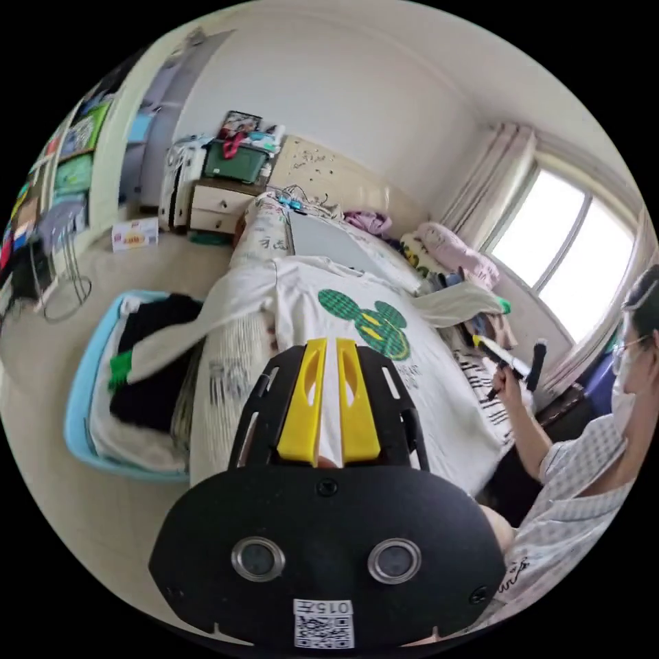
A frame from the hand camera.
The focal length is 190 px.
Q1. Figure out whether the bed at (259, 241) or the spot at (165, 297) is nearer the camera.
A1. the spot at (165, 297)

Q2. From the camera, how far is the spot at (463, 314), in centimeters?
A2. 69.6 centimetres

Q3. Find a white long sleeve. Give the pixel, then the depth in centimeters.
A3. (343, 322), 44.6 centimetres

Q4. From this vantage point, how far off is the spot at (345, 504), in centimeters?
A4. 4.1 centimetres

